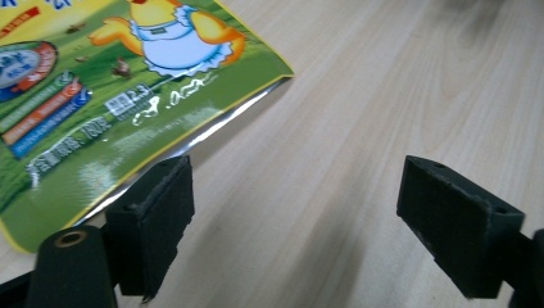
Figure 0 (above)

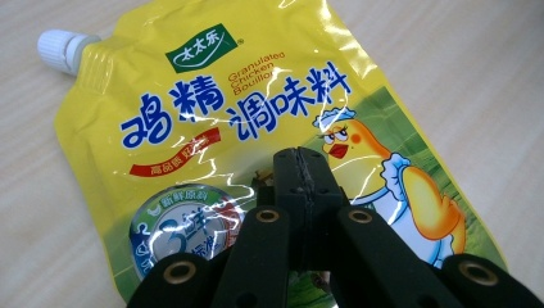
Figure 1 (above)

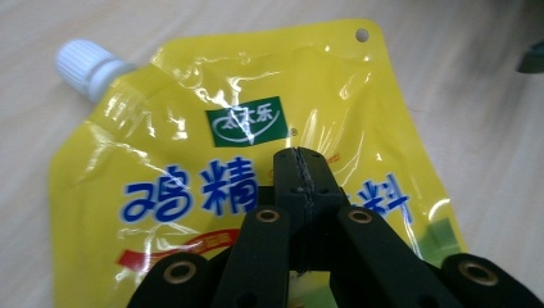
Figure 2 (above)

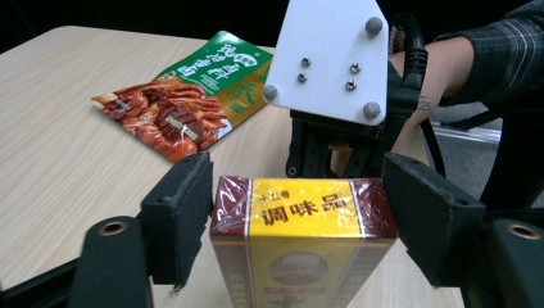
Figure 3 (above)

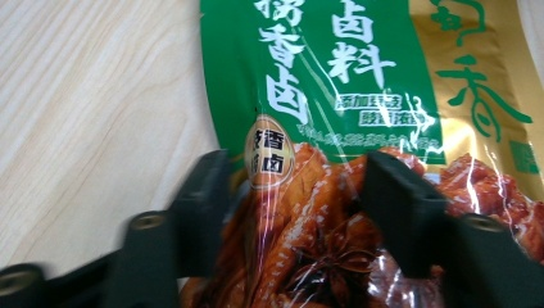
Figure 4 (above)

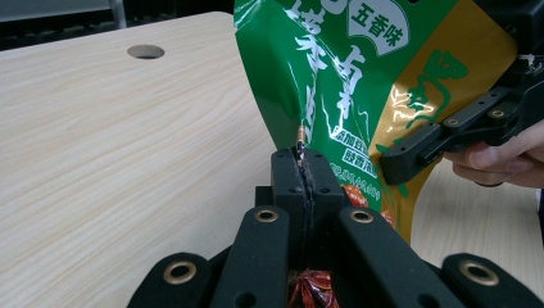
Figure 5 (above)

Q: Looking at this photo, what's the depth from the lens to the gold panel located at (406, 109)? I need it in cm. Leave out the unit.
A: 18.4
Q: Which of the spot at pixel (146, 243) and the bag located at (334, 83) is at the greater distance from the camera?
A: spot at pixel (146, 243)
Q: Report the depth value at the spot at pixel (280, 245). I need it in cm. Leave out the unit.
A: 6.0
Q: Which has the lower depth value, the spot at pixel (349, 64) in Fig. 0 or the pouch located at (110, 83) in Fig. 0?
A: pouch located at (110, 83) in Fig. 0
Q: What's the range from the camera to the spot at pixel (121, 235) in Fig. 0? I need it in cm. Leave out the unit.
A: 6.2
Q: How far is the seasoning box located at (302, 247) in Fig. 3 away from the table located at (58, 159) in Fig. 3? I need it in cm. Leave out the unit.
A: 29.0
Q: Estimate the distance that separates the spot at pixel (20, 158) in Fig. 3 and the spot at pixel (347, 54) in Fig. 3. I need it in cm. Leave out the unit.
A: 32.1
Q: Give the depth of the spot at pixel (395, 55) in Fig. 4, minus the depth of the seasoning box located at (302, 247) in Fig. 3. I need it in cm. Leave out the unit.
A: 4.7
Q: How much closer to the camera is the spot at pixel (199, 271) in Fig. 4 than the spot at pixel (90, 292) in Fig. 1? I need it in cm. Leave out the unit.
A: 4.3
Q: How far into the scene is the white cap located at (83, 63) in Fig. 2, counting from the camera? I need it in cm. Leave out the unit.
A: 10.7
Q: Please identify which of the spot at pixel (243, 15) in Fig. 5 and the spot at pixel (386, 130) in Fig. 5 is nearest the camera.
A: spot at pixel (243, 15) in Fig. 5
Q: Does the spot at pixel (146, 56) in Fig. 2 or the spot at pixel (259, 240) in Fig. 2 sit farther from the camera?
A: spot at pixel (146, 56) in Fig. 2
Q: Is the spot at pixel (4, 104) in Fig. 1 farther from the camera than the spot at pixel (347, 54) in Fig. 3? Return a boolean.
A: true
